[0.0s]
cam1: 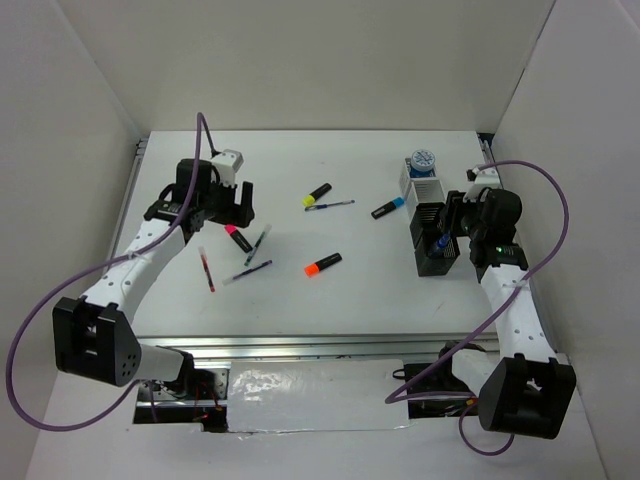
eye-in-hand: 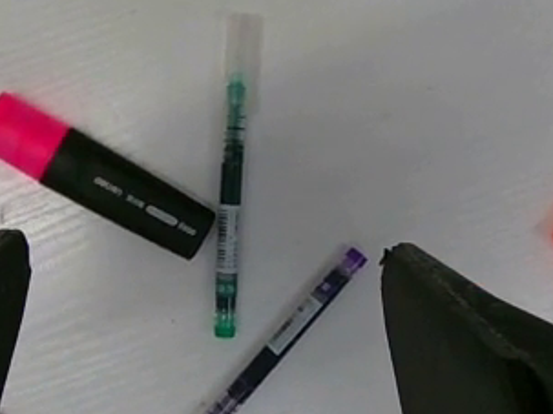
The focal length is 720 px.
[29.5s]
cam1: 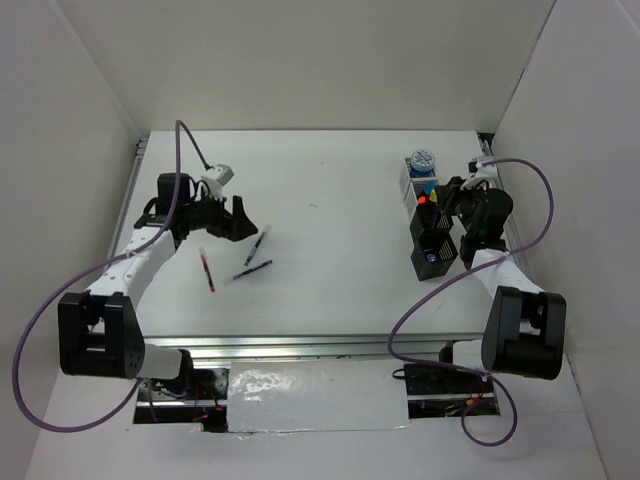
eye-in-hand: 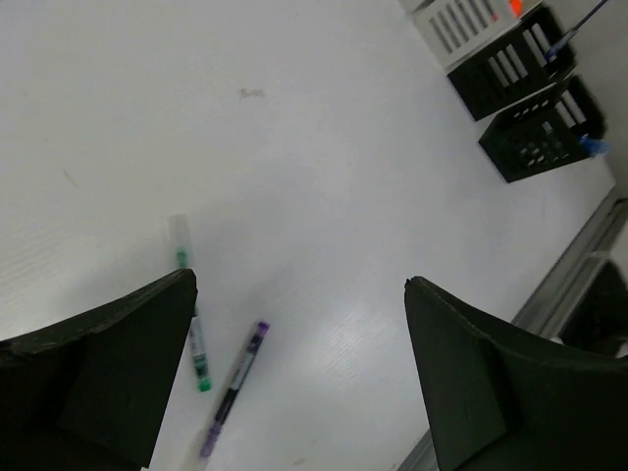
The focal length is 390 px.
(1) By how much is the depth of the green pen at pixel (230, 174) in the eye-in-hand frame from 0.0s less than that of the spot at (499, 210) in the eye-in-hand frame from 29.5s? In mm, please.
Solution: 203 millimetres
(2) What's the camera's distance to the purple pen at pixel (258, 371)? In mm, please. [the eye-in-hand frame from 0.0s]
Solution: roughly 319 millimetres
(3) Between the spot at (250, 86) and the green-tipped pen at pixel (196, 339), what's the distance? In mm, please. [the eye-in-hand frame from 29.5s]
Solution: roughly 236 millimetres
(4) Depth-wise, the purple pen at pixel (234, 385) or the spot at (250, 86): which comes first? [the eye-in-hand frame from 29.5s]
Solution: the purple pen at pixel (234, 385)
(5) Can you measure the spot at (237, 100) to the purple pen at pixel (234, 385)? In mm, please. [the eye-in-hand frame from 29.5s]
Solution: roughly 253 millimetres
